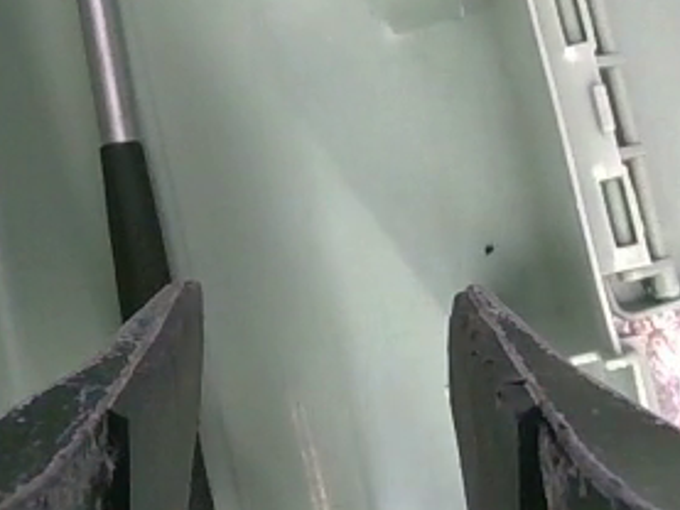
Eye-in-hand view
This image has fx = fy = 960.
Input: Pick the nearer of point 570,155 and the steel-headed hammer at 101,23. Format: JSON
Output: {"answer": "point 570,155"}
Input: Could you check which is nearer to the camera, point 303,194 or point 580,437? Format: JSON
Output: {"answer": "point 580,437"}
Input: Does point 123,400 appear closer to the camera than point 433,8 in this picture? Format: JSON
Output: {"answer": true}
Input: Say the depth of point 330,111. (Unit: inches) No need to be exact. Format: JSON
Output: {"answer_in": 12}
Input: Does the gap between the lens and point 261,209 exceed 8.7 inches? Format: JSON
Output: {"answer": true}
